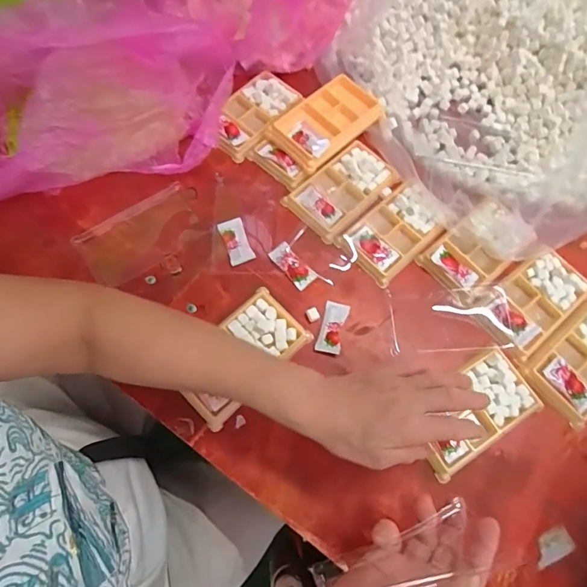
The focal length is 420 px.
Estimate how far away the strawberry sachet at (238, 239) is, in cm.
49.3
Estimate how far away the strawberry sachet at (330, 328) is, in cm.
45.7
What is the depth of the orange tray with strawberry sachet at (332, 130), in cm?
54.6
